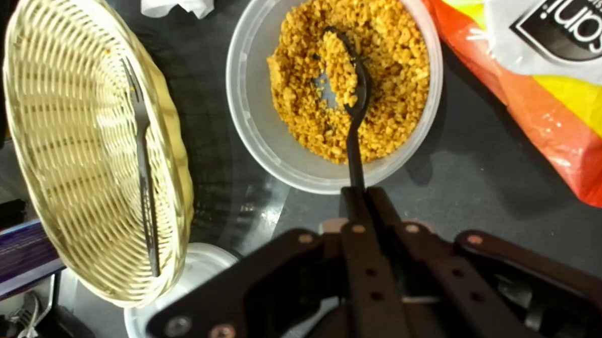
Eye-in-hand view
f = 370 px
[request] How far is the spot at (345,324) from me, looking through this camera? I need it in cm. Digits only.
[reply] 8.4
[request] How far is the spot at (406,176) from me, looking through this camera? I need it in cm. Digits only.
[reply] 22.7
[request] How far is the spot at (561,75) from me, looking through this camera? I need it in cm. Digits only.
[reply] 14.6
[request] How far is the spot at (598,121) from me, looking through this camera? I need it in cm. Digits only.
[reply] 14.7
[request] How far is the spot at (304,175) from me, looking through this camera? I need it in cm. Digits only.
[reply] 21.2
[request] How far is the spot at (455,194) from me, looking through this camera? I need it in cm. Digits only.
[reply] 21.7
